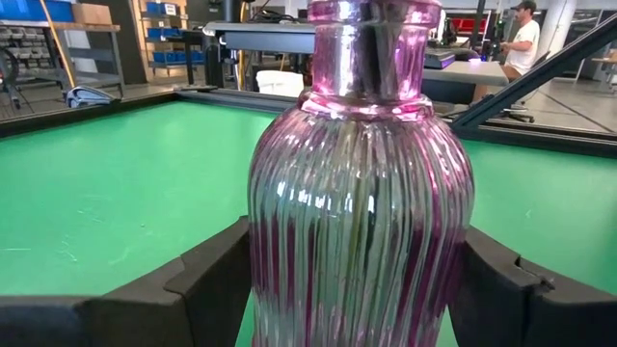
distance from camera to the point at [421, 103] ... 81 millimeters
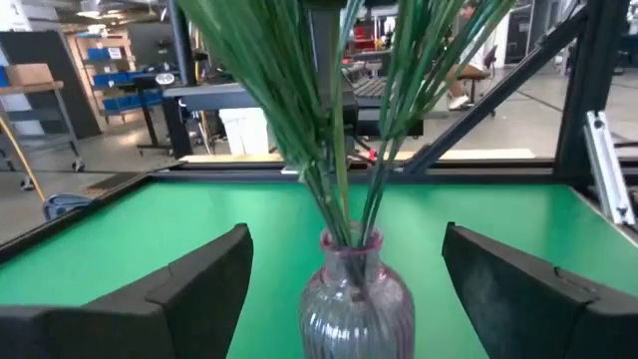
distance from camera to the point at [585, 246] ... 332 millimeters
